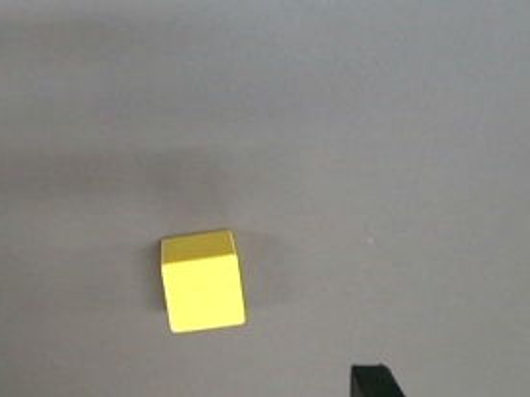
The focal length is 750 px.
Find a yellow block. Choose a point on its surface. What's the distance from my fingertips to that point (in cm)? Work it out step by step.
Where the fingertips would meet: pixel (132, 380), depth ~ 16.4 cm
Yellow block: pixel (200, 269), depth ~ 47.9 cm
Ahead = object depth - fingertip depth = 47.9 - 16.4 = 31.5 cm
Right of the fingertips ~ 2.3 cm
Down from the fingertips ~ 4.3 cm
Total distance = sqrt(ahead**2 + right**2 + down**2) = sqrt(31.5**2 + 2.3**2 + 4.3**2) = 31.9 cm
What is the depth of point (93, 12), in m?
0.492
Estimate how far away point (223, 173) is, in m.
0.515
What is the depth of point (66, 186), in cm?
51.6
